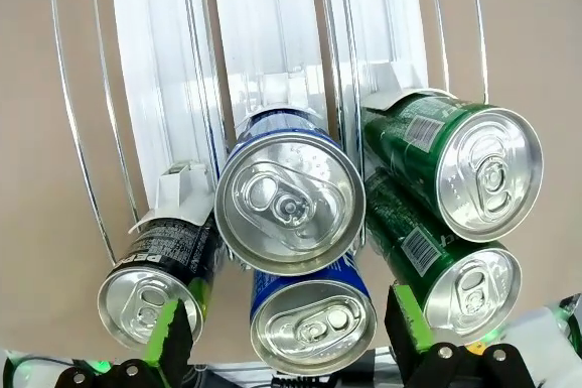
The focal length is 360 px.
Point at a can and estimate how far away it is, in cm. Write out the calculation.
Location: (312, 321)
Endpoints: (251, 330), (372, 307)
Span in pixels = sqrt((372 - 251)^2 + (330 - 307)^2) = 123 px
Real span: about 5.0 cm
Depth = focal length * real span / span in pixels = 360 * 5.0 / 123 = 14.6 cm
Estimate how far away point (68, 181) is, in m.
0.269
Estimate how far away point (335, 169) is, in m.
0.121
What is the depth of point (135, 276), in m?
0.154
